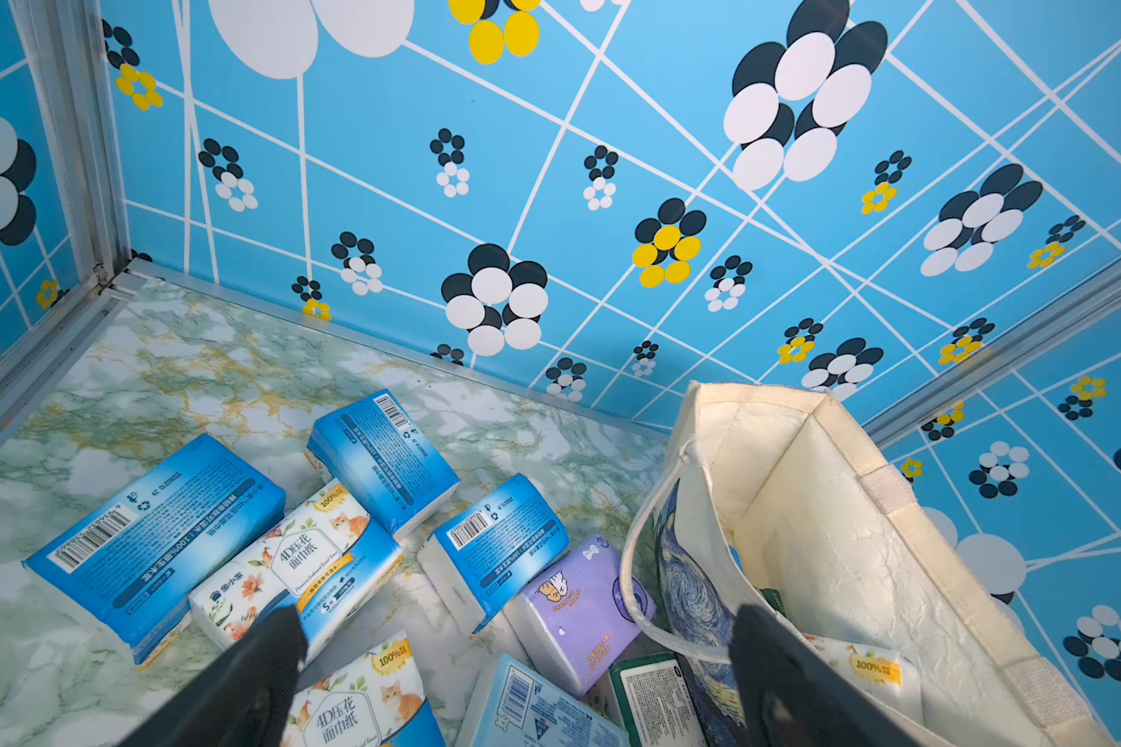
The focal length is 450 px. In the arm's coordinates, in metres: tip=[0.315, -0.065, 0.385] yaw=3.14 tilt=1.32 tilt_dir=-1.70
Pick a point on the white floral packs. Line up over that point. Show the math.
White floral packs: at (296, 561)
Spot straight below the gripper: below the picture
Offset right in the picture ≈ -0.042 m
Offset up in the picture ≈ 0.131 m
Picture right, in the arm's axes = (cos(yaw), sin(yaw)) = (cos(3.14), sin(3.14)) = (-1.000, 0.002)
Picture up, in the arm's axes = (-sin(yaw), cos(yaw)) = (-0.002, -1.000)
Move = offset right × picture right + offset up × picture up = -0.042 × (-1.000, 0.002) + 0.131 × (-0.002, -1.000) = (0.042, -0.131) m
Goal = tip + move = (0.315, -0.065) + (0.042, -0.131) = (0.357, -0.196) m
Distance to move = √(0.042² + (-0.131)²) = 0.138 m
Lined up to begin with (within 0.02 m)? 0.138 ≥ 0.02, so no
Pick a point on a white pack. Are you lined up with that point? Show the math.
White pack: at (866, 666)
Spot straight below the gripper: below the picture
Offset right in the picture ≈ 0.409 m
Offset up in the picture ≈ 0.082 m
Picture right, in the arm's axes = (cos(yaw), sin(yaw)) = (cos(3.14), sin(3.14)) = (-1.000, 0.002)
Picture up, in the arm's axes = (-sin(yaw), cos(yaw)) = (-0.002, -1.000)
Move = offset right × picture right + offset up × picture up = 0.409 × (-1.000, 0.002) + 0.082 × (-0.002, -1.000) = (-0.409, -0.081) m
Goal = tip + move = (0.315, -0.065) + (-0.409, -0.081) = (-0.094, -0.146) m
Distance to move = √((-0.409)² + (-0.081)²) = 0.417 m
Lined up (within 0.02 m)? 0.417 ≥ 0.02, so no
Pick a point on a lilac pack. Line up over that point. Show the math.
Lilac pack: at (581, 610)
Spot straight below the gripper: below the picture
Offset right in the picture ≈ 0.230 m
Offset up in the picture ≈ 0.143 m
Picture right, in the arm's axes = (cos(yaw), sin(yaw)) = (cos(3.14), sin(3.14)) = (-1.000, 0.002)
Picture up, in the arm's axes = (-sin(yaw), cos(yaw)) = (-0.002, -1.000)
Move = offset right × picture right + offset up × picture up = 0.230 × (-1.000, 0.002) + 0.143 × (-0.002, -1.000) = (-0.230, -0.143) m
Goal = tip + move = (0.315, -0.065) + (-0.230, -0.143) = (0.085, -0.208) m
Distance to move = √((-0.230)² + (-0.143)²) = 0.271 m
Lined up to begin with (within 0.02 m)? 0.271 ≥ 0.02, so no
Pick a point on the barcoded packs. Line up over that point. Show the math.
Barcoded packs: at (158, 528)
Spot straight below the gripper: below the picture
Offset right in the picture ≈ -0.141 m
Offset up in the picture ≈ 0.135 m
Picture right, in the arm's axes = (cos(yaw), sin(yaw)) = (cos(3.14), sin(3.14)) = (-1.000, 0.002)
Picture up, in the arm's axes = (-sin(yaw), cos(yaw)) = (-0.002, -1.000)
Move = offset right × picture right + offset up × picture up = -0.141 × (-1.000, 0.002) + 0.135 × (-0.002, -1.000) = (0.141, -0.135) m
Goal = tip + move = (0.315, -0.065) + (0.141, -0.135) = (0.456, -0.200) m
Distance to move = √(0.141² + (-0.135)²) = 0.195 m
Lined up to begin with (within 0.02 m)? 0.195 ≥ 0.02, so no
